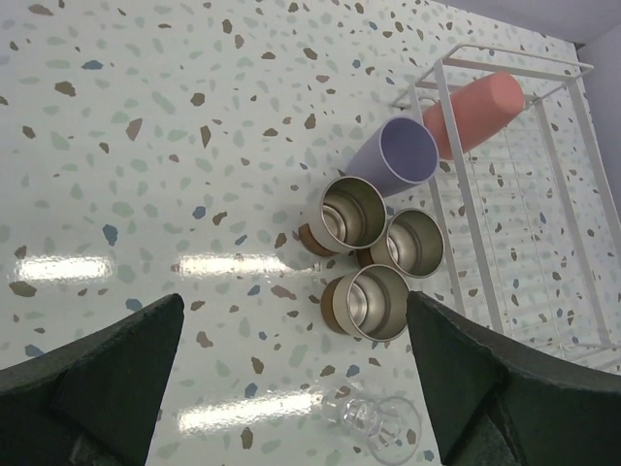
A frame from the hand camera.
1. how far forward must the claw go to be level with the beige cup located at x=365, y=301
Approximately 6.6 in.
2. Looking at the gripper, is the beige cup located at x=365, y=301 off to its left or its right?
Right.
